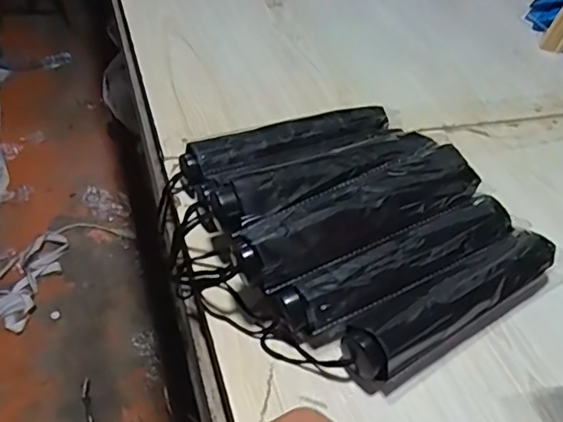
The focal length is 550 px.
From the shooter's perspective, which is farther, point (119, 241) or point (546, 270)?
point (119, 241)

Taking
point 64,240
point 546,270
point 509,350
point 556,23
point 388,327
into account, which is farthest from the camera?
point 64,240

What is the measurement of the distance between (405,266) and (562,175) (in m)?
0.309

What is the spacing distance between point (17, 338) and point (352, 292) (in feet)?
3.523

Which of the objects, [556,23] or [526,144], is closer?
[526,144]

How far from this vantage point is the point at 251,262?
45.3 centimetres

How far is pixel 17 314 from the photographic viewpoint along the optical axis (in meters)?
1.295

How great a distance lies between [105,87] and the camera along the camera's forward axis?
1.595 meters

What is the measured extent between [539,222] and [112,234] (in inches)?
46.21

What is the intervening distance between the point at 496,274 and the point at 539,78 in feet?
1.493

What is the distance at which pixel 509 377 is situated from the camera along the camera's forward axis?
0.467 meters

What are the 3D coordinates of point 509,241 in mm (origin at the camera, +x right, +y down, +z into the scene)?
(215, 29, 520)

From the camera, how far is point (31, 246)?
56.20 inches

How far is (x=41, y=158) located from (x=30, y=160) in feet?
0.105

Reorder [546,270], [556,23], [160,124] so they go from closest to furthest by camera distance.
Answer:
[546,270]
[160,124]
[556,23]

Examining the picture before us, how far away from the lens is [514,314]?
516 mm

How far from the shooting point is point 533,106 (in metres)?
0.762

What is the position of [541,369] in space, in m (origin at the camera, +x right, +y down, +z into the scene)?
(0.225, 0.137, 0.476)

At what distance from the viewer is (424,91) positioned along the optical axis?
73.1cm

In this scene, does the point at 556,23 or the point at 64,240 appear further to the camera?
the point at 64,240

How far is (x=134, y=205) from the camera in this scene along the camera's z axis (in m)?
1.550

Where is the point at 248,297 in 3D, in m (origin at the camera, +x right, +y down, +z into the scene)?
(-0.029, 0.078, 0.494)

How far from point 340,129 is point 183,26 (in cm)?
34.8
